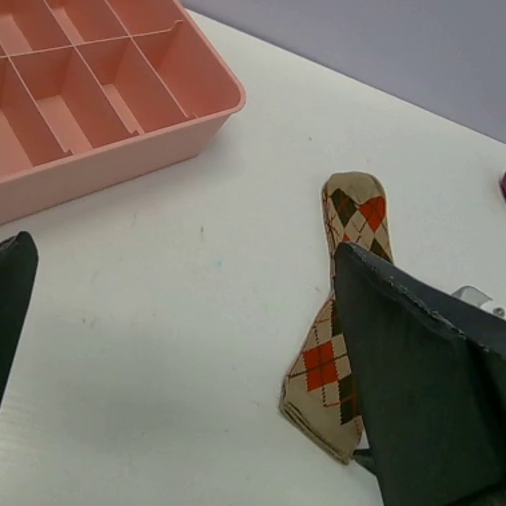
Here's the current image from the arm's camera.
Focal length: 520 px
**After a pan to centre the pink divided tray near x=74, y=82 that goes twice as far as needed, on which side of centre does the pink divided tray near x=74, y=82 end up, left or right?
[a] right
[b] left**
[a] right

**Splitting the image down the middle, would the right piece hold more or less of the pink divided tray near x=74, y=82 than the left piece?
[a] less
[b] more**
[a] less

